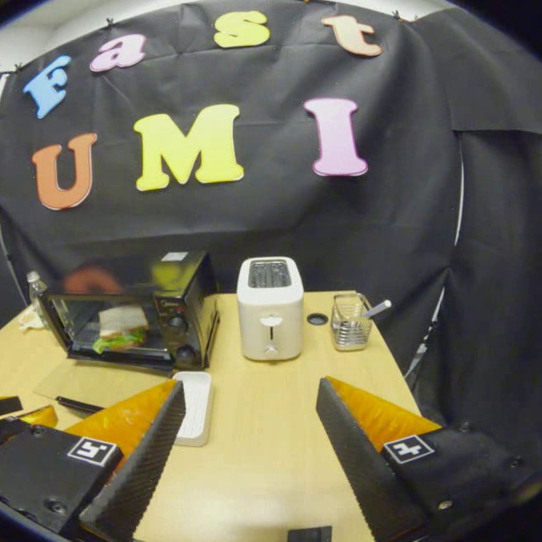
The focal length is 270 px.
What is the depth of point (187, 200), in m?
0.818
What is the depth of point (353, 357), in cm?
50.9
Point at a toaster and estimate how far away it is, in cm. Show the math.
Pixel: (268, 279)
Endpoints: (239, 310), (302, 307)
Size in pixels = sqrt((302 - 239)^2 + (310 - 307)^2) = 63 px
Actual size ≈ 11.7 cm
Depth = focal length * actual size / size in pixels = 270 * 11.7 / 63 = 50.1 cm
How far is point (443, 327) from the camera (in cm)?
78.0
